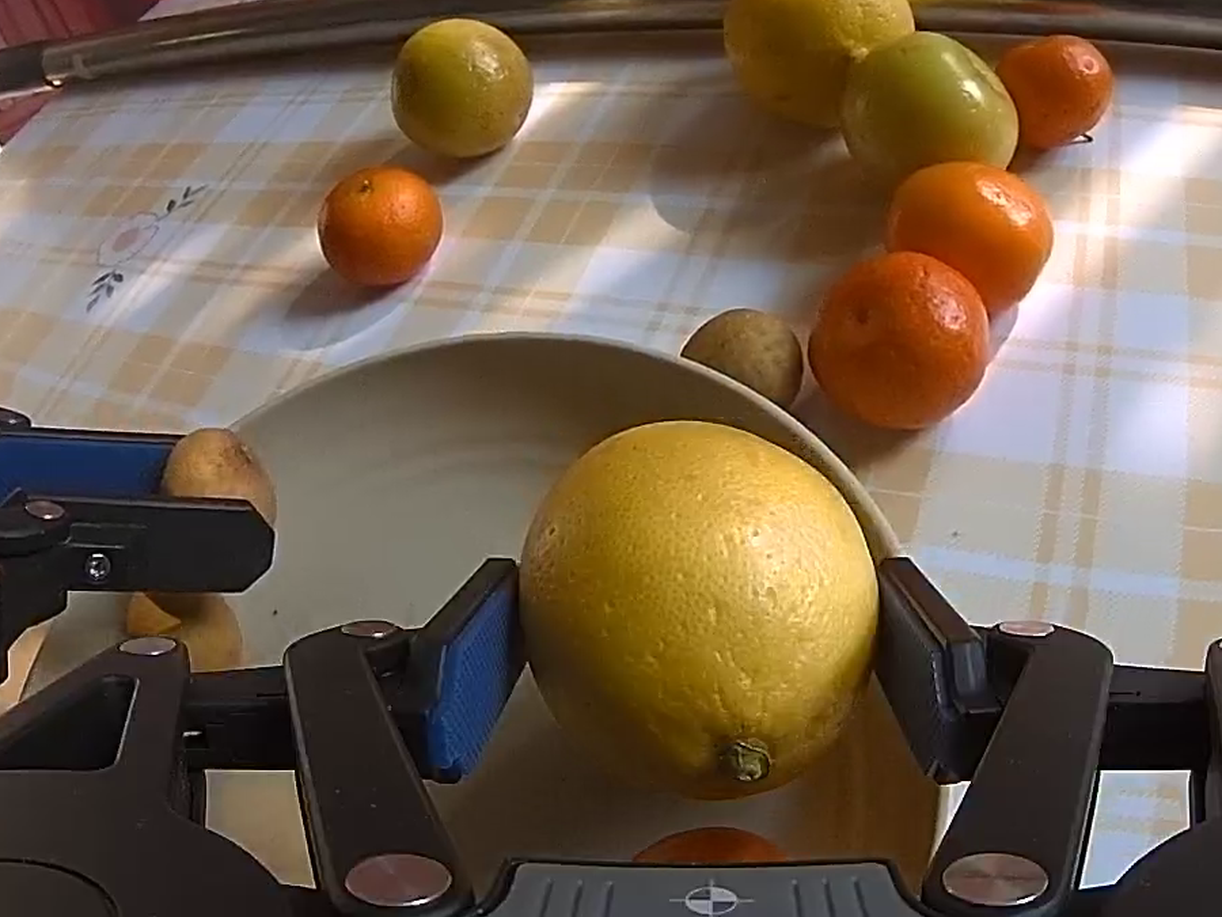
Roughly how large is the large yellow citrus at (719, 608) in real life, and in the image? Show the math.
Actual span: about 4.4 cm
Opposite edges: (523, 622), (879, 597)
Span in pixels = sqrt((879 - 523)^2 + (622 - 597)^2) = 357 px
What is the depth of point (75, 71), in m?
0.483
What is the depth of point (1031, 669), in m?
0.087
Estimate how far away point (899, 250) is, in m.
0.235
